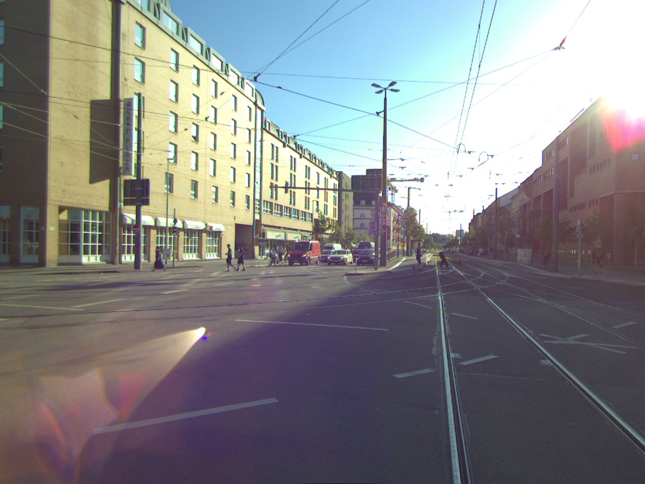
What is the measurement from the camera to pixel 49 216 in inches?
1038

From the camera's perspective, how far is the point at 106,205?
30.7 metres

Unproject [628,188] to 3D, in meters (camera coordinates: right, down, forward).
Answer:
(36.23, -6.01, 45.20)

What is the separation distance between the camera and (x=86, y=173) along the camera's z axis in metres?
29.0

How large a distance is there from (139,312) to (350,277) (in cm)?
1098

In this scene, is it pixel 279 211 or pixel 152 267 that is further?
pixel 279 211

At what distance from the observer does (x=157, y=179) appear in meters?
36.0

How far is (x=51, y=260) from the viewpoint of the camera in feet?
86.9

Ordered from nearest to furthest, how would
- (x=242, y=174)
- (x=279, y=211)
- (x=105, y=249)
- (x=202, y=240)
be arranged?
(x=105, y=249) < (x=202, y=240) < (x=242, y=174) < (x=279, y=211)

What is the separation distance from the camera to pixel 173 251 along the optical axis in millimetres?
38423

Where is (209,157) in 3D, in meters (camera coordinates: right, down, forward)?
(-12.19, -8.81, 43.96)

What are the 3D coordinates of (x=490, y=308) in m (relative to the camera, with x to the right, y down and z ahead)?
(4.17, 1.58, 9.63)

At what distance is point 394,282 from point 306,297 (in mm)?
5523

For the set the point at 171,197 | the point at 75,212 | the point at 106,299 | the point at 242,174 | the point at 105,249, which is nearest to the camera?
the point at 106,299

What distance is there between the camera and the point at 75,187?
28190 mm

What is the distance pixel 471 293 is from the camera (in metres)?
12.6

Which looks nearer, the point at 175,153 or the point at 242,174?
the point at 175,153

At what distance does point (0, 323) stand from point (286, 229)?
58.1 metres

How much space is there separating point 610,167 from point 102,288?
53.9 m

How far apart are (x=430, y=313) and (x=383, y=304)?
1.44m

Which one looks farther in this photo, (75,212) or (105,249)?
(105,249)

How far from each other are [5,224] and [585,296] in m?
33.7

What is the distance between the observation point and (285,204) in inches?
2555
